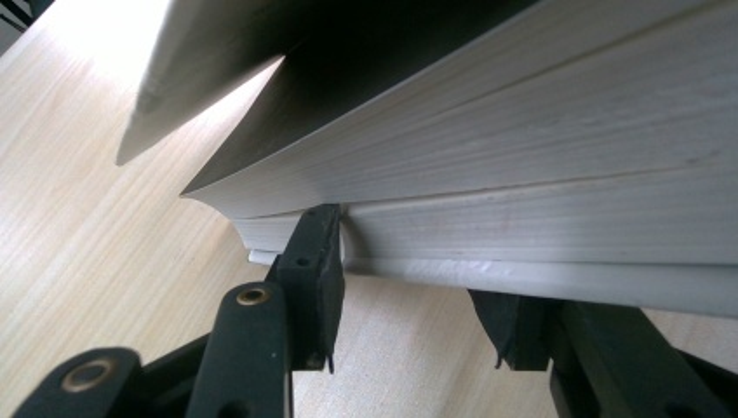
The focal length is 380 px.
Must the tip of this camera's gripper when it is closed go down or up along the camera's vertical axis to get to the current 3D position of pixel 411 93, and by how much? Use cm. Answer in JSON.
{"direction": "up", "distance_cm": 2.7}

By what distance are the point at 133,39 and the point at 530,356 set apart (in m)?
0.34

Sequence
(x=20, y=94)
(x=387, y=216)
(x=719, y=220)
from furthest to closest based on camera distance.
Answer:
(x=20, y=94) > (x=387, y=216) > (x=719, y=220)

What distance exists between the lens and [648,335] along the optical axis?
0.198ft

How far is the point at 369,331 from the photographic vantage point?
16.8 centimetres

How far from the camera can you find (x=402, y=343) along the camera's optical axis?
0.534ft

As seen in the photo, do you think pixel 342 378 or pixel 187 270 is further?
pixel 187 270

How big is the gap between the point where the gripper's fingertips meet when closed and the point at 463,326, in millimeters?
69

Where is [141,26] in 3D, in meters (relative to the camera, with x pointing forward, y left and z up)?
(0.293, 0.178, 0.143)

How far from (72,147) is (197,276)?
0.15m

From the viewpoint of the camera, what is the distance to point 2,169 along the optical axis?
0.882 ft

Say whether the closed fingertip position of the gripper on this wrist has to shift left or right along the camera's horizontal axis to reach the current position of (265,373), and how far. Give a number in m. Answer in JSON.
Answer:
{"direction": "left", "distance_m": 0.024}

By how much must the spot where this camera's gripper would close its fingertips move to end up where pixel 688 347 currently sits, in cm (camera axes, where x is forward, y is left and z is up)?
(2.5, -10.8, -4.3)

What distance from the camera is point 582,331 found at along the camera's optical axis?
6.4 cm

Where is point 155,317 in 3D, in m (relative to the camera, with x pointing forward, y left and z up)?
(0.195, 0.111, -0.056)

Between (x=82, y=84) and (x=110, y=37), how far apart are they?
46 mm

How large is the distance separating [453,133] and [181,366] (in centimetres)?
6.0

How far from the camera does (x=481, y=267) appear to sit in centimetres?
7.7

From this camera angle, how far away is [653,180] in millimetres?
49

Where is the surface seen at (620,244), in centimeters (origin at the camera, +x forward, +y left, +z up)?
(5.7, -3.8, -0.5)

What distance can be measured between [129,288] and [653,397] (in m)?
0.23

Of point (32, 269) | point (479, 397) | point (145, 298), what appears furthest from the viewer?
point (32, 269)

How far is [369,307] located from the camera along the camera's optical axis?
0.17m

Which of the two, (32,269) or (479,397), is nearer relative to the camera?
(479,397)

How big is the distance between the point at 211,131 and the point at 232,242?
78 mm

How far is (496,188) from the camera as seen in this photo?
0.07 meters

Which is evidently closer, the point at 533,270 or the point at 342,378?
the point at 533,270
